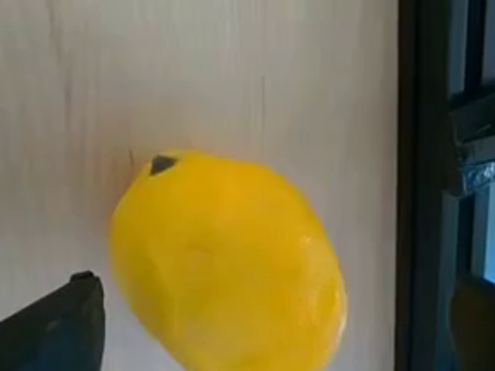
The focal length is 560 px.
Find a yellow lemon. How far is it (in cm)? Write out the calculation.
Location: (231, 283)
Endpoints: (141, 170), (324, 370)
Size in pixels = √((324 - 141)² + (370 - 170)²) = 271 px
True size ≈ 5.8 cm
Distance = focal length × true size / size in pixels = 560 × 5.8 / 271 = 12.0 cm
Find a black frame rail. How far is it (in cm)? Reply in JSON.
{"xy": [440, 169], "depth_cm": 16.2}
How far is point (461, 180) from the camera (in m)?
0.155
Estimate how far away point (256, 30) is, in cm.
14.6
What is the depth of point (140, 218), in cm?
11.6
